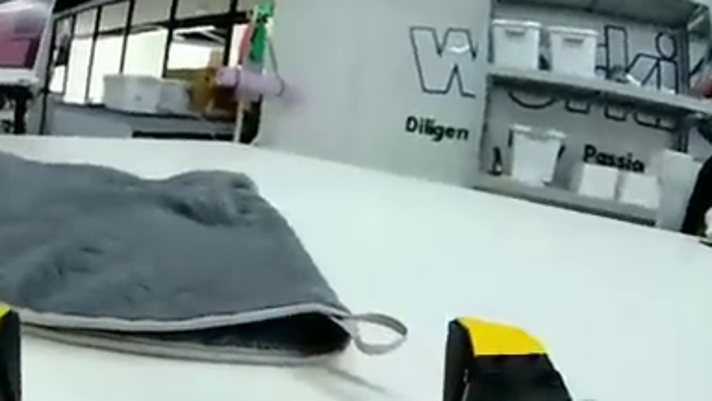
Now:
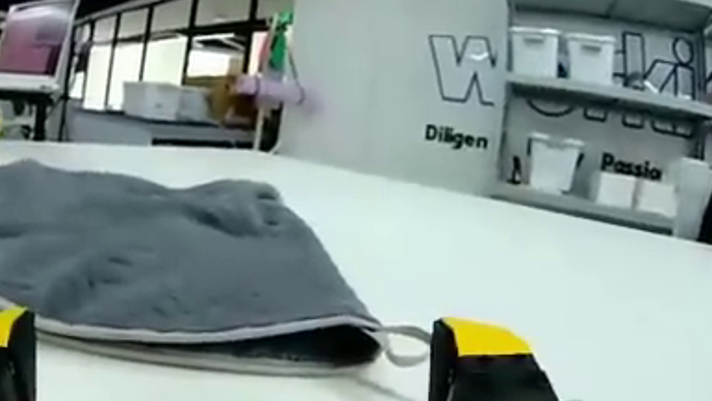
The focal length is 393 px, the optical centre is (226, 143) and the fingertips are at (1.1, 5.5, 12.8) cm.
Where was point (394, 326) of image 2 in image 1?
[363, 314]
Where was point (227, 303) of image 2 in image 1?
[196, 292]
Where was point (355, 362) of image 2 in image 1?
[325, 351]
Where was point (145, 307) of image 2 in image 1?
[114, 295]
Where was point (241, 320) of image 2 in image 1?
[210, 308]
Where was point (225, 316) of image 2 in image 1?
[194, 304]
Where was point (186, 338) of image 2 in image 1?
[155, 327]
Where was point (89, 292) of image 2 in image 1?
[59, 281]
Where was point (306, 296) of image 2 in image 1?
[277, 284]
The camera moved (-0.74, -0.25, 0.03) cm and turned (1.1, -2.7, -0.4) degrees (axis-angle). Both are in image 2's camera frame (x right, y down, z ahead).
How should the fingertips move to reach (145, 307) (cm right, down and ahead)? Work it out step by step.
Same point in image 1: (114, 295)
Lens distortion: too large to triangulate
Depth by eye: about 18.3 cm
Right of the camera: about -4.1 cm
Down from the camera: about 8.2 cm
From the fingertips = (right, down, depth) - fingertips = (-4.1, 8.2, 18.3) - (1.1, 5.5, 12.8) = (-5.2, 2.7, 5.5) cm
Between the fingers? no
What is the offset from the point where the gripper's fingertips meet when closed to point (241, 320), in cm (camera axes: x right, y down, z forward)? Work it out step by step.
Same point in image 1: (210, 308)
Lens distortion: too large to triangulate
Depth by eye: about 18.0 cm
Right of the camera: about 0.7 cm
Down from the camera: about 8.7 cm
From the fingertips = (right, down, depth) - fingertips = (0.7, 8.7, 18.0) - (1.1, 5.5, 12.8) = (-0.4, 3.2, 5.2) cm
Between the fingers? no
